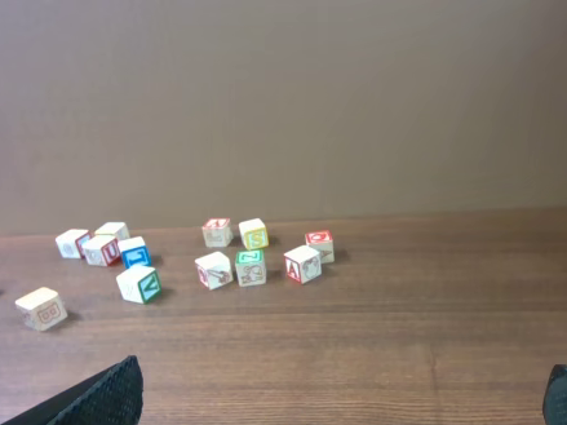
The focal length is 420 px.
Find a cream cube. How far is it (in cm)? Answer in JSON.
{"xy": [41, 308], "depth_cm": 42.3}
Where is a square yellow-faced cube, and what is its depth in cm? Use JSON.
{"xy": [253, 230], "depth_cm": 54.4}
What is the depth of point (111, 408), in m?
0.082
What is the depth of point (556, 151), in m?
0.585
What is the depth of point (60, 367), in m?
0.375
